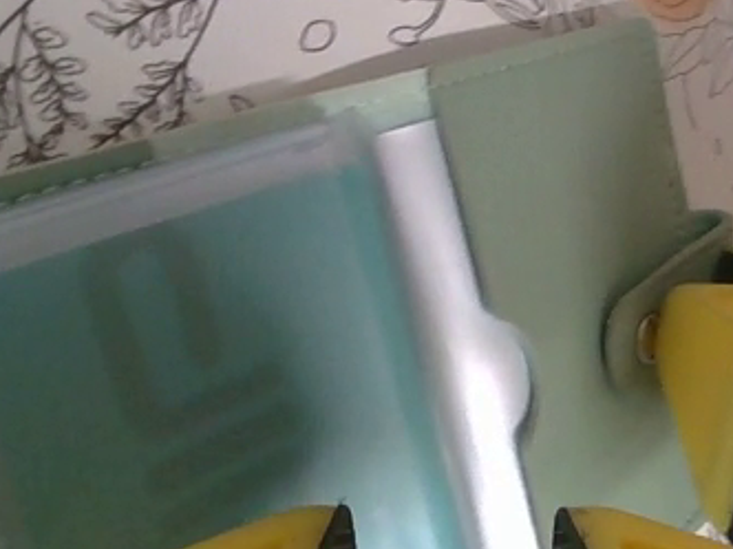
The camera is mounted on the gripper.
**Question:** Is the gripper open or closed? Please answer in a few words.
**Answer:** The gripper is open.

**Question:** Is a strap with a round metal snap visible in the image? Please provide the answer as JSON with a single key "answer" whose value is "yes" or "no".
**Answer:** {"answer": "yes"}

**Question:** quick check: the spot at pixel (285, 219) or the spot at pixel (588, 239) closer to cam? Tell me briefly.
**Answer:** The nearer one is the spot at pixel (285, 219).

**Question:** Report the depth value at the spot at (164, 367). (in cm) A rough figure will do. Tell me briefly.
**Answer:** That's 11 cm.

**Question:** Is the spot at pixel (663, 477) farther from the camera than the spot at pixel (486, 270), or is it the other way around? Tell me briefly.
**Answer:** It would be the spot at pixel (663, 477).

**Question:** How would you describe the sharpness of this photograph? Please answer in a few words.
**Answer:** Soft and partly blurred.

